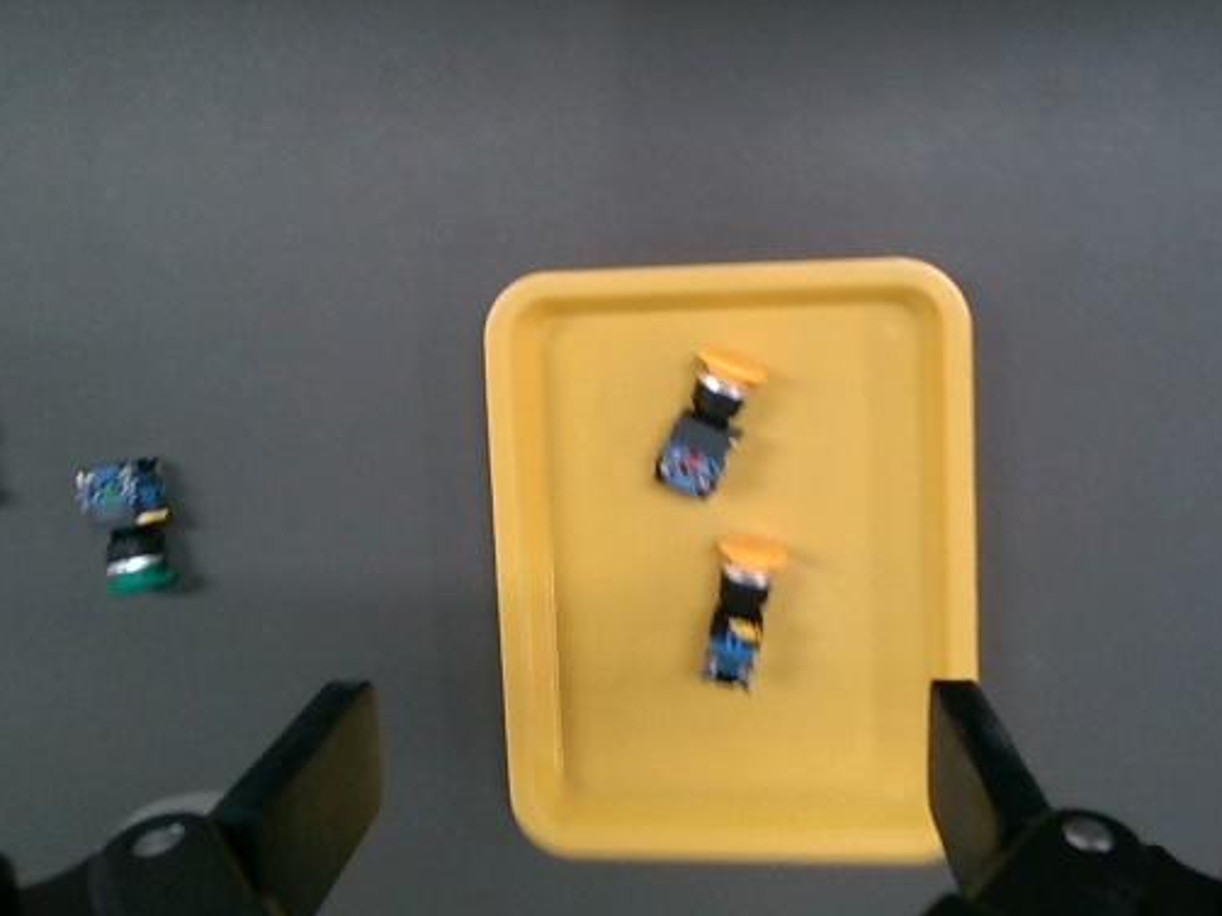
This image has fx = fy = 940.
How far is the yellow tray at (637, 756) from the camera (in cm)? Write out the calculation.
Physical size ≈ 33.9 cm
Edges: (727, 265), (738, 858)
Size in the image = √((738 - 727)² + (858 - 265)²) = 593 px
Depth = focal length · physical size / size in the image = 940 · 33.9 / 593 = 53.7 cm
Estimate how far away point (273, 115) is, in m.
0.56
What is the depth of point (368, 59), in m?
0.55
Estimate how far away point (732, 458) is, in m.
0.55
